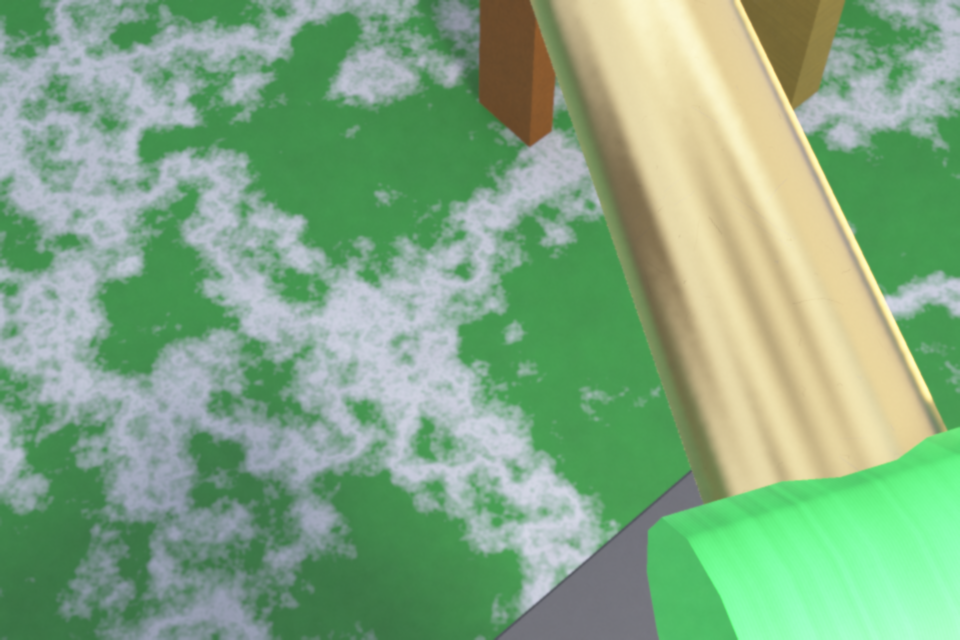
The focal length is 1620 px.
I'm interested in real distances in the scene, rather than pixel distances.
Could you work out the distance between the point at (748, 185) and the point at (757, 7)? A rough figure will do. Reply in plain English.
roughly 1715 mm
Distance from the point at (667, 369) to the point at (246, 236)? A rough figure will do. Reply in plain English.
Straight line: 1691 mm.
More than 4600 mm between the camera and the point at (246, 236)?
No
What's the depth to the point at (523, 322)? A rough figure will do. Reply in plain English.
It's roughly 1955 mm from the lens.
